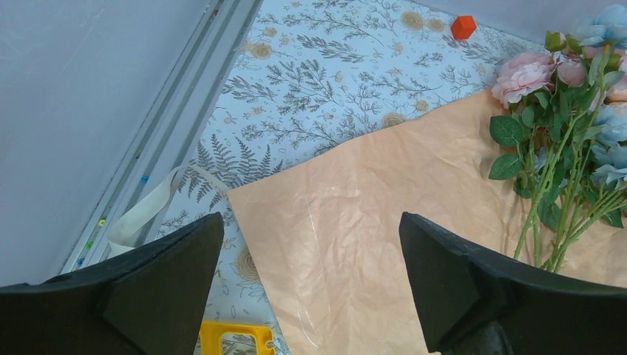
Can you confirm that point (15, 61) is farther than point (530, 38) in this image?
No

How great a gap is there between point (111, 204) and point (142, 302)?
1.272ft

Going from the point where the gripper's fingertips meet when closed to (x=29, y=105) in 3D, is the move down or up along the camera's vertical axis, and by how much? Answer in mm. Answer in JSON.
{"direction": "up", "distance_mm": 84}

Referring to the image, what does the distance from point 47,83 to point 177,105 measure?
0.555ft

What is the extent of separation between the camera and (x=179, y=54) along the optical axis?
0.481 metres

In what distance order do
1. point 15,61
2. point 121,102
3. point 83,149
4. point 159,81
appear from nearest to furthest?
point 15,61 < point 83,149 < point 121,102 < point 159,81

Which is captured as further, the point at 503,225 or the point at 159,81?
the point at 159,81

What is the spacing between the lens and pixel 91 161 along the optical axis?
0.371 m

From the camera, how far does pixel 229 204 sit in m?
0.382

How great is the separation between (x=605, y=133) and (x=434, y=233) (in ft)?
1.550

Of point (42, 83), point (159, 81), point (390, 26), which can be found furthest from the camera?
point (390, 26)

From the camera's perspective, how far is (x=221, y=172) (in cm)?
39.6

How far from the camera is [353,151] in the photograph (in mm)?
395

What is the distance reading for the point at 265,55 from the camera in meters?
0.461

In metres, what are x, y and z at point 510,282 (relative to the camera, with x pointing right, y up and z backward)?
(0.042, -0.022, -0.068)

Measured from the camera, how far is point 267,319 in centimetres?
34.5

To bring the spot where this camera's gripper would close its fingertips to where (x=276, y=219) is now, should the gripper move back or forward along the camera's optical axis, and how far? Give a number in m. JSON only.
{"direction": "forward", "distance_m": 0.219}

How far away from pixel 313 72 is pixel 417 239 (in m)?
0.385

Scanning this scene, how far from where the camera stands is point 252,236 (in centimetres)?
35.9

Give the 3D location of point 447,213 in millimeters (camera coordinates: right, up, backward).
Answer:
(171, -42, -410)

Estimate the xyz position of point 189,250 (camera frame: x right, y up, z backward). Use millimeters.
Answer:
(-44, -24, -112)

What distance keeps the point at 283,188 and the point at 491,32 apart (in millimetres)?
452

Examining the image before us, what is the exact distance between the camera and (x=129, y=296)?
0.249 ft

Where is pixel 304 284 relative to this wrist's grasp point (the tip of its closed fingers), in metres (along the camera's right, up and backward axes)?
(-0.009, -0.097, -0.207)

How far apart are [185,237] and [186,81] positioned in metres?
0.411

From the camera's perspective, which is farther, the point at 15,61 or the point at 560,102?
the point at 560,102

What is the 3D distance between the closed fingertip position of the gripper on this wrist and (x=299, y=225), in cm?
22.5
